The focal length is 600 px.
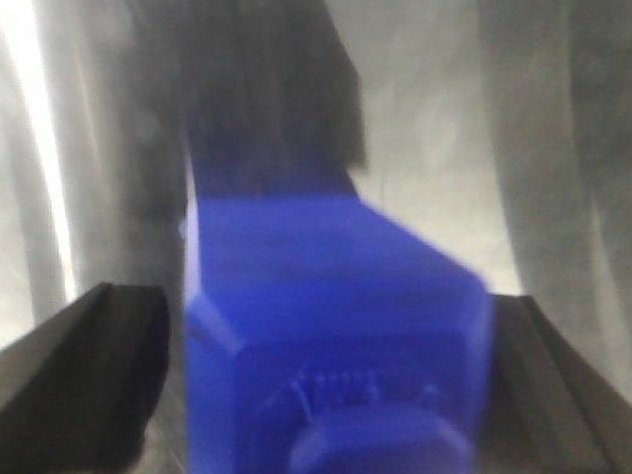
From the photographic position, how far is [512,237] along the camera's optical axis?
0.149 metres

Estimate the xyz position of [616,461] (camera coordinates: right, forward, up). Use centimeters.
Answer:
(3.4, 7.3, -2.6)

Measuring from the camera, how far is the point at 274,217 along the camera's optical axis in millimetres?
121

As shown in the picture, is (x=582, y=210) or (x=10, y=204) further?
(x=582, y=210)

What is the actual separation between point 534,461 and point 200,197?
0.084 m

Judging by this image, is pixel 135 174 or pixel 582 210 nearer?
pixel 135 174

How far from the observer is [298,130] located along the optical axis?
5.23 inches

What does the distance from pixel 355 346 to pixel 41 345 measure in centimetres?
4.3

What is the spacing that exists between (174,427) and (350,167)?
8.0 centimetres

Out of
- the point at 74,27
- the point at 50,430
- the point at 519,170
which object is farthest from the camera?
the point at 519,170

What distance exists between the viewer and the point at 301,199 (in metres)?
0.137

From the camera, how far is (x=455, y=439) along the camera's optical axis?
8.1 centimetres

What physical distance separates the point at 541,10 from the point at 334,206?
0.066 meters

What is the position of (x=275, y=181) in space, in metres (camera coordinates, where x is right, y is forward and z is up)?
(-0.009, 0.136, 0.013)

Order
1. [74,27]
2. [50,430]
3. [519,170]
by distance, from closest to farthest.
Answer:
[50,430] < [74,27] < [519,170]

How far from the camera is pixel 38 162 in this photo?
126 millimetres

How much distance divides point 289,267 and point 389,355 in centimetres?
2.0

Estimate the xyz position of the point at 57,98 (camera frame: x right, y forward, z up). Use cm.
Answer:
(-5.3, 12.3, 2.8)

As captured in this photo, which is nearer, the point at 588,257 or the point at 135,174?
the point at 135,174

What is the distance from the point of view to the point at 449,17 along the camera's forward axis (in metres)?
0.133

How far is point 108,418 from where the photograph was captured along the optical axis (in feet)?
0.254

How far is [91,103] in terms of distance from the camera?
124 mm
